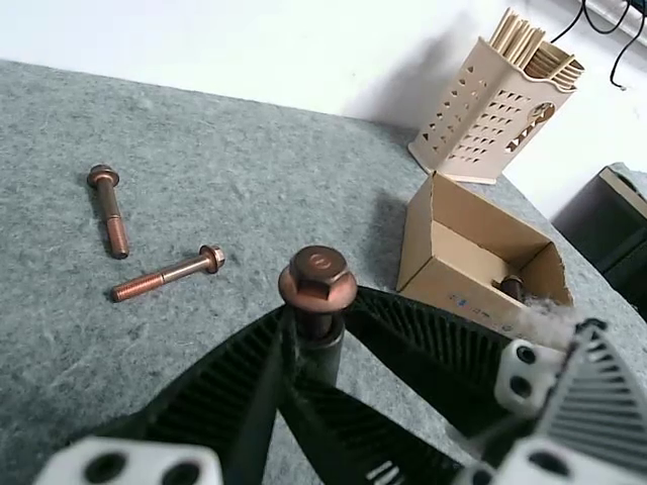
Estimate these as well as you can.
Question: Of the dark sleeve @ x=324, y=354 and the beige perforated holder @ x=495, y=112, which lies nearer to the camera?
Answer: It looks like the dark sleeve is nearer.

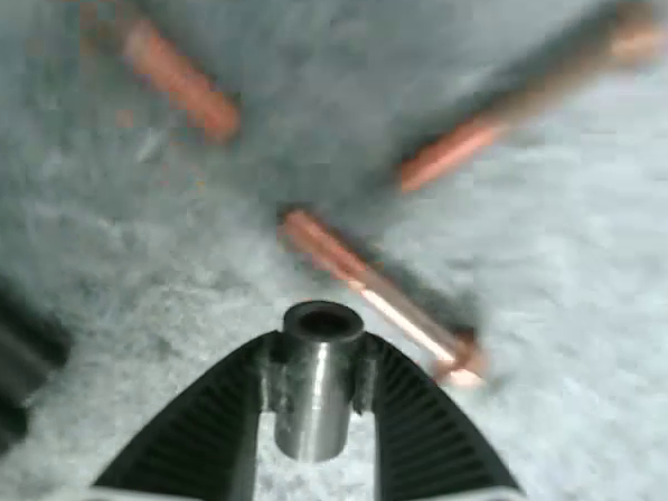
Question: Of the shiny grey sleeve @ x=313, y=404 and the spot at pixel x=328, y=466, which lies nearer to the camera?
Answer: It looks like the shiny grey sleeve @ x=313, y=404 is nearer.

